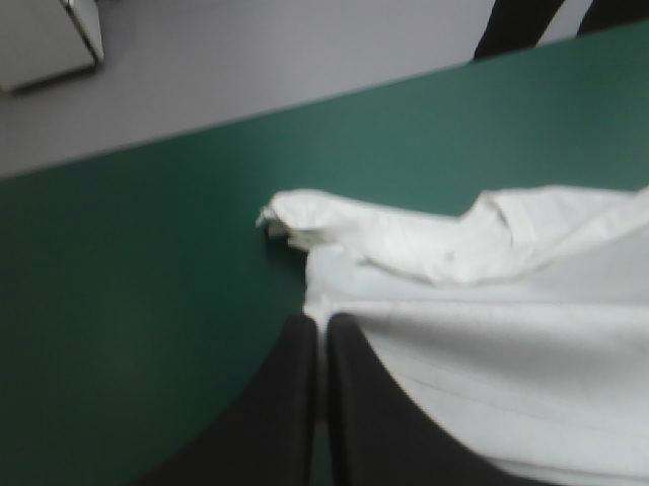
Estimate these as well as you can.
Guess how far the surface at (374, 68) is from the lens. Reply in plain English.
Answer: About 1.865 m from the camera.
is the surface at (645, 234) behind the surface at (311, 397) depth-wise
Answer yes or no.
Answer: Yes
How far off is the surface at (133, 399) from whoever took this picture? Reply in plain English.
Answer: 0.488 m from the camera.
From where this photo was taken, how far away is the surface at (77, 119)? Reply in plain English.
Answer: 1.915 m, roughly.
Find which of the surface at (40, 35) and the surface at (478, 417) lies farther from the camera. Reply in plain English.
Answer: The surface at (40, 35) is the more distant one.
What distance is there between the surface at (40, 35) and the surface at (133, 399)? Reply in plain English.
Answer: About 1.942 m apart.
